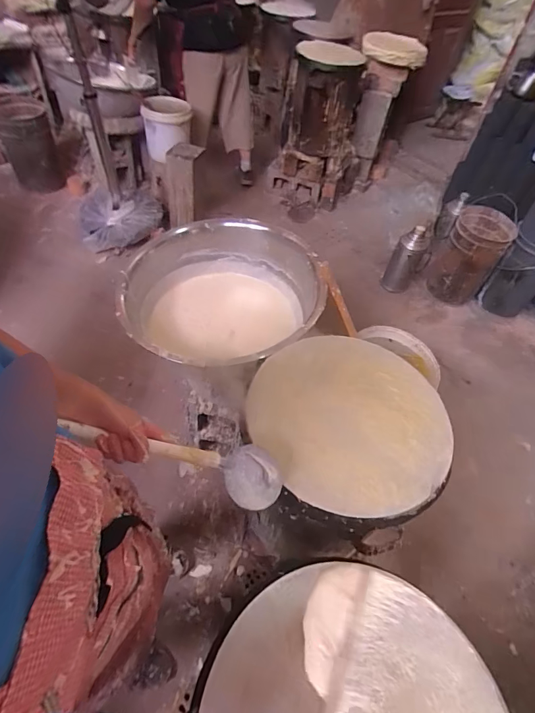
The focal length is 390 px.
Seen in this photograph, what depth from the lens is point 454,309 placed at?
2119 millimetres

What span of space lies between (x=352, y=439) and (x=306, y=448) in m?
0.09

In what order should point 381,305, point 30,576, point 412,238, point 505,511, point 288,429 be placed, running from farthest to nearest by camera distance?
point 381,305 > point 412,238 > point 505,511 > point 288,429 > point 30,576

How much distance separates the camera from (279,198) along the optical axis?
9.108ft

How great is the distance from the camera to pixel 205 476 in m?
1.43

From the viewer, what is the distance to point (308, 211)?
2674mm

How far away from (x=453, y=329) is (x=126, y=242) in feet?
5.93

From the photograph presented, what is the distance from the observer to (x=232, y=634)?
0.53 metres

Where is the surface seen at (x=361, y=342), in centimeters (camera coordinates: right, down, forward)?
(20.3, -2.9, 84.3)

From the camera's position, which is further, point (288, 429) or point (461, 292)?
point (461, 292)

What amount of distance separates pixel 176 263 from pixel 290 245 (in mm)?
367

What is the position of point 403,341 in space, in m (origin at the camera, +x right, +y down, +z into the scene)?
(0.390, -0.043, 1.121)

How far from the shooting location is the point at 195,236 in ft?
3.94

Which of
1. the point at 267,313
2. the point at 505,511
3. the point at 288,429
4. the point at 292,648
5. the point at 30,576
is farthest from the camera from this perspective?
the point at 505,511

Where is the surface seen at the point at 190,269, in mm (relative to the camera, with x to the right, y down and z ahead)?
(-249, -280, 1254)

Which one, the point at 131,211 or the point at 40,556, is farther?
the point at 131,211

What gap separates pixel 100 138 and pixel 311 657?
8.068ft

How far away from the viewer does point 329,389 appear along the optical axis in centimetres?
76.4

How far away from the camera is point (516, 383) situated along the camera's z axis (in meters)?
1.81

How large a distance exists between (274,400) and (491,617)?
1.17m

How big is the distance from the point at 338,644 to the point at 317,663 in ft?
0.11

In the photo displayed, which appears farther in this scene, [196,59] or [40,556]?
[196,59]

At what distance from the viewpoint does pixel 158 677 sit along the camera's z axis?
3.511 feet
